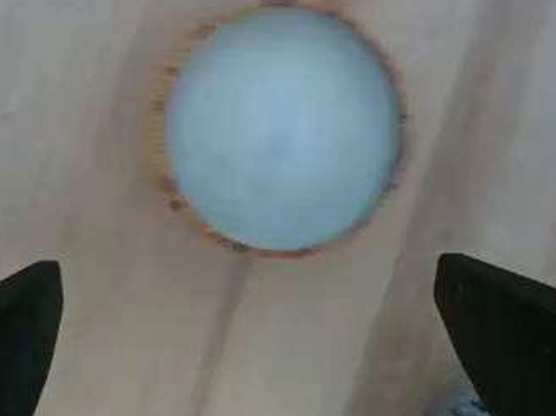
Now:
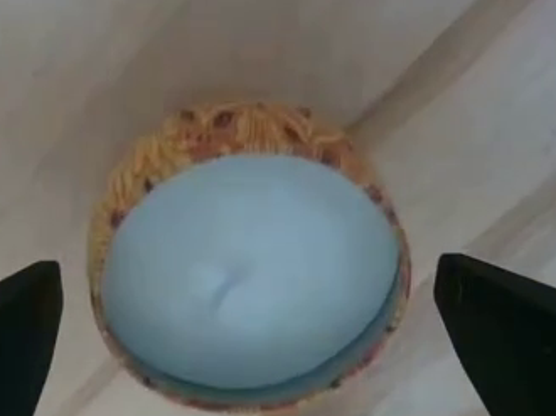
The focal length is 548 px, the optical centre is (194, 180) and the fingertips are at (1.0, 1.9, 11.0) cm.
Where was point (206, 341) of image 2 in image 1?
[271, 213]
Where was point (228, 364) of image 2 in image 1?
[298, 226]
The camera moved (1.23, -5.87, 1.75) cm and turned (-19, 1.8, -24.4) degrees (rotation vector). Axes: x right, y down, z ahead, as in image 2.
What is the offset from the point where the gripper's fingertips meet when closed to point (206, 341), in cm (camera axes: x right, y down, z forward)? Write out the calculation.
In image 1: (271, 213)
Lens distortion: small
With the camera's turn undone = (271, 213) rotated by (19, -1.8, 24.4) degrees = (274, 60)
Disparity in y = 60 - 341 = -281 px
Pixels from centre = 60 - 180 = -120 px
Depth = (focal length * move down - pixels from centre * move ahead) / disparity = (548 * (-5.87) - (-120) * 1.75) / (-281) = (-3216.76 - (-210)) / (-281) = -3006.76 / (-281) = 10.7 cm
Right of the camera = (x - centre x) * depth / focal length = (206 - 194) * 10.7 / 548 = 0.2 cm
Down from the camera = (y - centre y) * depth / focal length = (341 - 180) * 10.7 / 548 = 3.1 cm
Offset = (right, down, depth) - fingertips = (0.2, 3.1, 10.7) - (1.0, 1.9, 11.0) = (-0.8, 1.2, -0.3) cm
Between the fingers? maybe
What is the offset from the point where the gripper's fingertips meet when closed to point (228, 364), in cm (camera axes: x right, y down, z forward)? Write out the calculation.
In image 1: (298, 226)
Lens distortion: small
With the camera's turn undone = (298, 226) rotated by (19, -1.8, 24.4) degrees = (292, 84)
Disparity in y = 84 - 364 = -280 px
Pixels from centre = 84 - 180 = -96 px
Depth = (focal length * move down - pixels from centre * move ahead) / disparity = (548 * (-5.87) - (-96) * 1.75) / (-280) = (-3216.76 - (-168)) / (-280) = -3048.76 / (-280) = 10.9 cm
Right of the camera = (x - centre x) * depth / focal length = (228 - 194) * 10.9 / 548 = 0.7 cm
Down from the camera = (y - centre y) * depth / focal length = (364 - 180) * 10.9 / 548 = 3.7 cm
Offset = (right, down, depth) - fingertips = (0.7, 3.7, 10.9) - (1.0, 1.9, 11.0) = (-0.3, 1.8, -0.1) cm
Between the fingers? maybe
